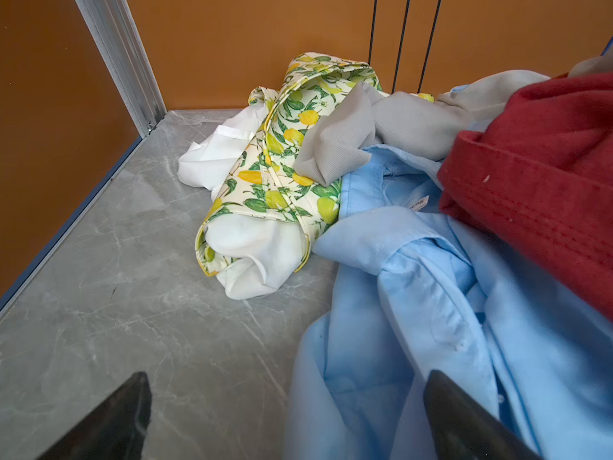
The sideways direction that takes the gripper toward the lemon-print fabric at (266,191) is left.
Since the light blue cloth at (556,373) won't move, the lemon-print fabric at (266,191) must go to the right in the image to meet it.
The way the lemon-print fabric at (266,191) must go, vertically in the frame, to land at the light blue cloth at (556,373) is down.
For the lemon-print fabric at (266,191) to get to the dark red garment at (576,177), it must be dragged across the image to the right.
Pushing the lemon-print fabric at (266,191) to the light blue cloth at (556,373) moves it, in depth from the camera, closer
